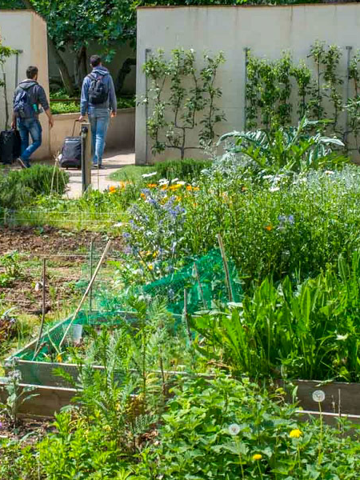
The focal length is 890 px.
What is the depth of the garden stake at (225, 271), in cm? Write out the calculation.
Edge pixels: (219, 234), (233, 301)
Physical span ≈ 34.4 cm
Span in the image = √((233 − 219)² + (301 − 234)²) = 68 px
Distance = focal length × physical span / span in the image = 890 × 34.4 / 68 = 450.2 cm
